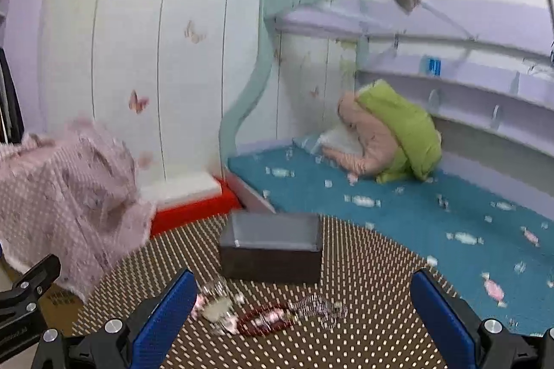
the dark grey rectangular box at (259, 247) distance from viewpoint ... 33.7 centimetres.
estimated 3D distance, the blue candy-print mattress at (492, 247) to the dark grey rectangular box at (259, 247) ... 99.3 centimetres.
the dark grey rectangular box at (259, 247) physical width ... 13.6 centimetres.
